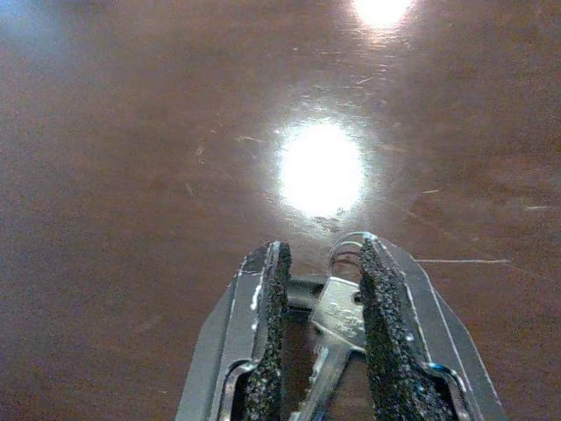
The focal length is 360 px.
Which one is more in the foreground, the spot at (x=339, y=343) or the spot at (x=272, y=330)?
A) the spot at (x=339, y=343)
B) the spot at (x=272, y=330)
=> B
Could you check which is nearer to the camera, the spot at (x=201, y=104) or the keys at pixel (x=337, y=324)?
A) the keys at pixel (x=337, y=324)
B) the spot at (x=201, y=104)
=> A
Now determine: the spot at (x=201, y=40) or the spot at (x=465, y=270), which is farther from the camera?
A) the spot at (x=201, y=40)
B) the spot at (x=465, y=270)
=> A
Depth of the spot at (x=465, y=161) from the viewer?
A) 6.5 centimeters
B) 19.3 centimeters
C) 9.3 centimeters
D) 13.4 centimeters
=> D
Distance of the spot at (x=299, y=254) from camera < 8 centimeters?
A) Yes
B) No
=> B
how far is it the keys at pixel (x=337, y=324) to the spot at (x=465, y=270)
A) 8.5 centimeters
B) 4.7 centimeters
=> B
